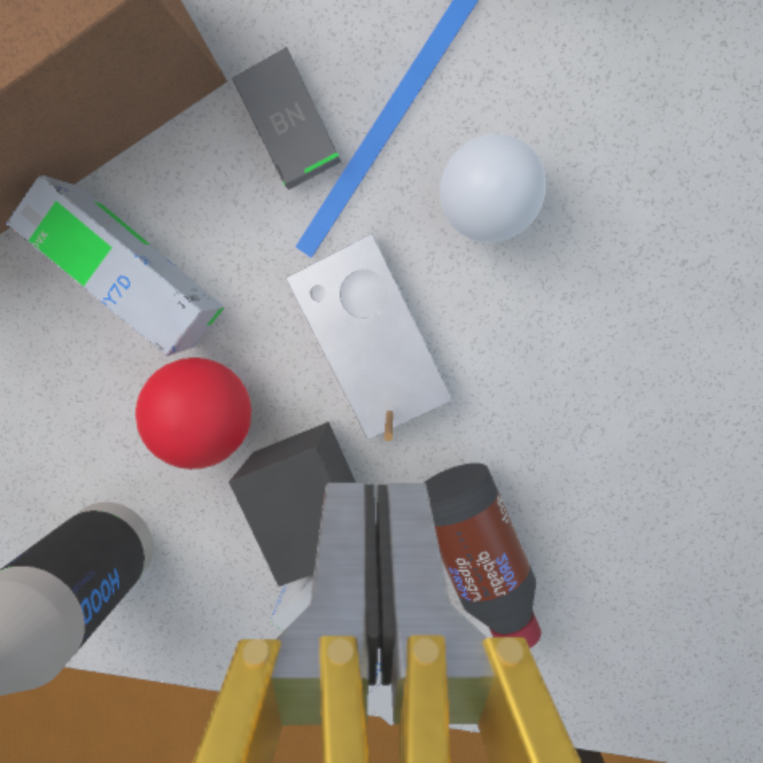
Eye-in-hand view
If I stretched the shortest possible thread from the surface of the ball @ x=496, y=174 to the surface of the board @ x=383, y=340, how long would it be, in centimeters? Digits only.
4.2
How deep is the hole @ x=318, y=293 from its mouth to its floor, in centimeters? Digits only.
0.5
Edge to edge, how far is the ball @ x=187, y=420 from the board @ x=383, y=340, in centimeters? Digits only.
5.1
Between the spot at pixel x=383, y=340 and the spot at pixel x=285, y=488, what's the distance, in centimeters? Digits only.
10.4
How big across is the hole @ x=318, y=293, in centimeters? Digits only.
1.0
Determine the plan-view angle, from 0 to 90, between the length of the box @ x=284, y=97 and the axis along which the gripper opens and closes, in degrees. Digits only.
64
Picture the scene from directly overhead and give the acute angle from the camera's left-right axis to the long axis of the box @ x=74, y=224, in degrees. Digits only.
41
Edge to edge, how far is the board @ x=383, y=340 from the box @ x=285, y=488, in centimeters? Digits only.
2.0
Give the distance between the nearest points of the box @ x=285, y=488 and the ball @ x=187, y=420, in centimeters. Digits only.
0.9
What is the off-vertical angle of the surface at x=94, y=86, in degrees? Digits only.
0
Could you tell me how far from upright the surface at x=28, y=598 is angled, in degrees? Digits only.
31
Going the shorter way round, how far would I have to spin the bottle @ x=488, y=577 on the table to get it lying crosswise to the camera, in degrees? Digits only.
66
